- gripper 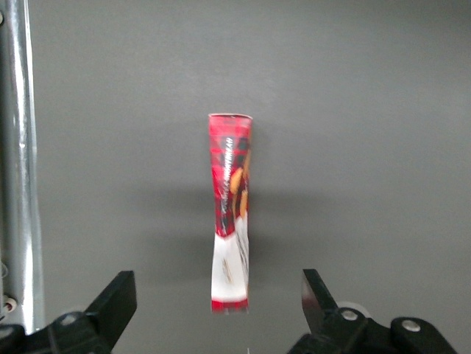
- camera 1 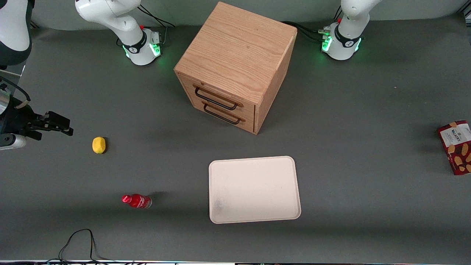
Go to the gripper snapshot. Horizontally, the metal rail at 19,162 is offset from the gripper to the left.
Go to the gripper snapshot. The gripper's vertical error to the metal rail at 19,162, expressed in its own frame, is 3.9 cm up.
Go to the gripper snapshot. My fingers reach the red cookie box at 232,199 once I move 0.7 cm right, 1.2 cm up and 13.1 cm forward.
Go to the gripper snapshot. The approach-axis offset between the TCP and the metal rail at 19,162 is 22.7 cm.
